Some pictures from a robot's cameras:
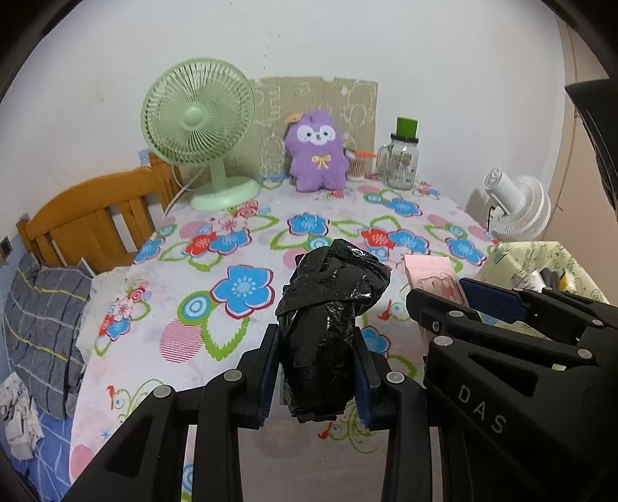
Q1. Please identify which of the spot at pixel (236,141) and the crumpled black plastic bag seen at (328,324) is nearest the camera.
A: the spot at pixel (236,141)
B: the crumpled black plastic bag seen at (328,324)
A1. B

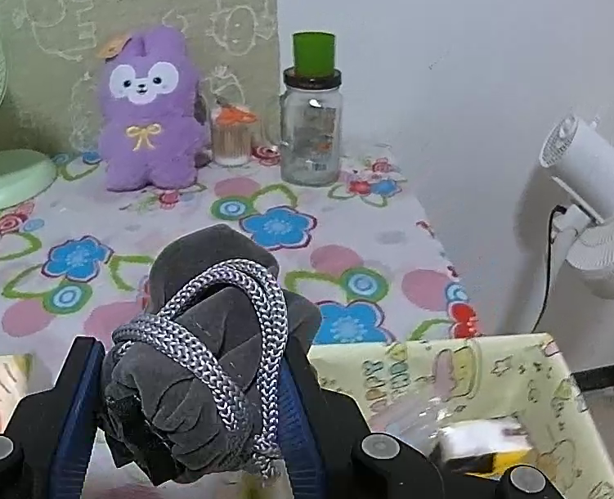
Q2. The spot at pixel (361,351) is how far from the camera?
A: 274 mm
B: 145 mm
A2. A

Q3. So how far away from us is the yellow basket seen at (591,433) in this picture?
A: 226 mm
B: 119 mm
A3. A

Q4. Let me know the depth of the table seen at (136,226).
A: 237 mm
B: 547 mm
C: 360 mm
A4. B

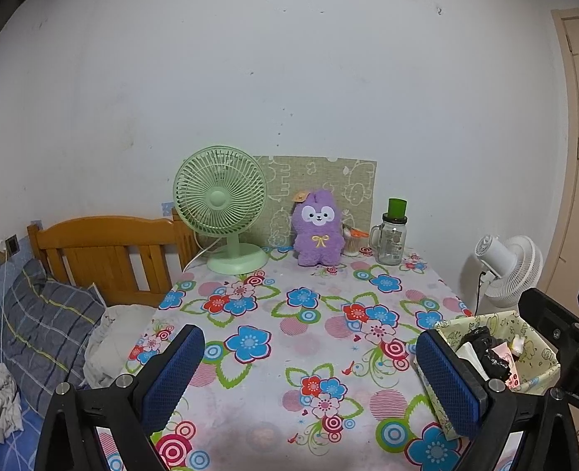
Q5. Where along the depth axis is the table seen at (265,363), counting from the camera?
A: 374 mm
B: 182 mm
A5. A

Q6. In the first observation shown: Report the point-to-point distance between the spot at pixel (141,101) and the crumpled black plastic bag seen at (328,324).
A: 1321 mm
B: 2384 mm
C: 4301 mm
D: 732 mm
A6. D

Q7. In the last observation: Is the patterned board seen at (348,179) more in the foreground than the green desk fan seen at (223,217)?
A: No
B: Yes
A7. A

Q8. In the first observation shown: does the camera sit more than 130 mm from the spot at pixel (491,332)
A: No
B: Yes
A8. A

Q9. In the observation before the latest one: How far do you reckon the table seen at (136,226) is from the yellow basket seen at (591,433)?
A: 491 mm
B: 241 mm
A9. A

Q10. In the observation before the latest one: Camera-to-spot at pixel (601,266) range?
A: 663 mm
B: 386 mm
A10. A

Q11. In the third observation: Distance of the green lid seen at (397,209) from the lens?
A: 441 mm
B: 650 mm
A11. B

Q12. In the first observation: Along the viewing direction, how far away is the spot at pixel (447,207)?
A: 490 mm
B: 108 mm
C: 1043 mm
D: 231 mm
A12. A

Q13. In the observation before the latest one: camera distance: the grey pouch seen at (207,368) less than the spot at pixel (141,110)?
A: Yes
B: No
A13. A

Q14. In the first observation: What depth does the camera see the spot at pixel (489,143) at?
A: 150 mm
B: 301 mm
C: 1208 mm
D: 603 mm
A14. D

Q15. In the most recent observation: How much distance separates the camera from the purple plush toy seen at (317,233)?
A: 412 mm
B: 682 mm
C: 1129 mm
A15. B

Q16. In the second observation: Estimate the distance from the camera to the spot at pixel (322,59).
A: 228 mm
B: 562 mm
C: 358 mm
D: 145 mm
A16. B

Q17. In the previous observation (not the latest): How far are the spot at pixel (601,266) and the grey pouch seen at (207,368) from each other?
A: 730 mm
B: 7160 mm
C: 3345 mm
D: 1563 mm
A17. A

